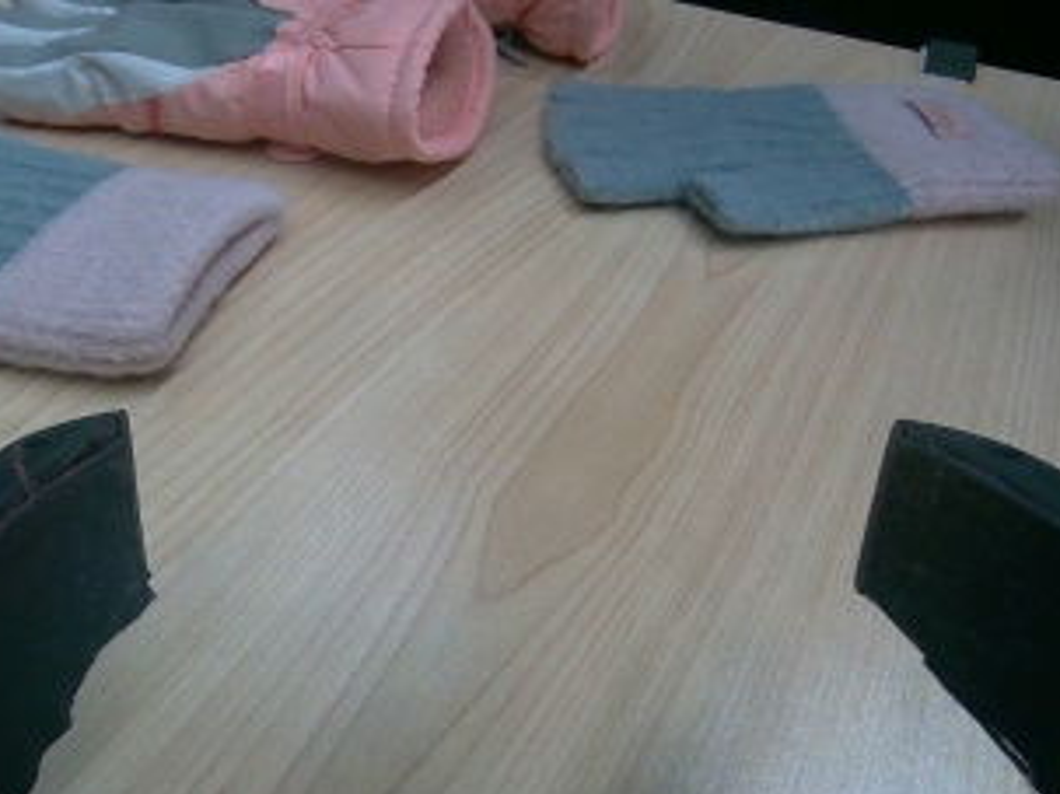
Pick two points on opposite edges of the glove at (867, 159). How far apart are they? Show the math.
Real span ≈ 16.5 cm
Edges: (547, 156), (1057, 162)
Span in the image = √((1057 − 547)² + (162 − 156)²) = 510 px
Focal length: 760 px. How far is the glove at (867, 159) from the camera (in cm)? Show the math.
Distance from the camera = focal length × real span ÷ span in the image = 760 × 16.5 ÷ 510 = 24.6 cm
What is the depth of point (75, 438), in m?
0.079
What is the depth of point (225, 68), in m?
0.245
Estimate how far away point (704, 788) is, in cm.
11.8
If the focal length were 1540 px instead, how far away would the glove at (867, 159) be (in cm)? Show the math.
Distance from the camera = focal length × real span ÷ span in the image = 1540 × 16.5 ÷ 510 = 49.8 cm
